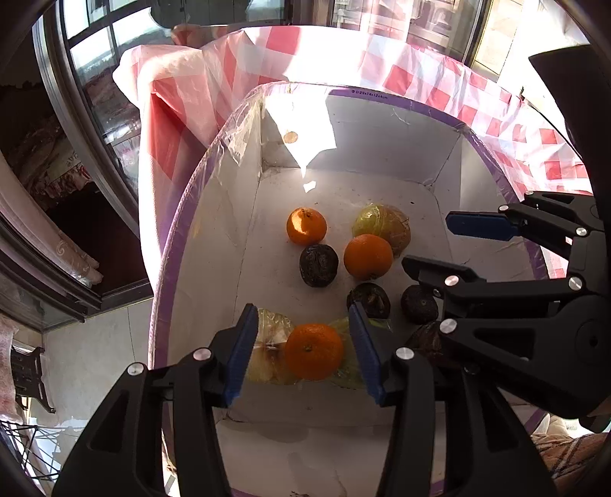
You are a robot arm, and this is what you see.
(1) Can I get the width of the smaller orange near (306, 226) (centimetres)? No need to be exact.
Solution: 4cm.
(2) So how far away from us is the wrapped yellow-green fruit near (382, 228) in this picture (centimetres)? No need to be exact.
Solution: 22cm.
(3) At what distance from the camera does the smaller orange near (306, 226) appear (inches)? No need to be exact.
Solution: 9in.
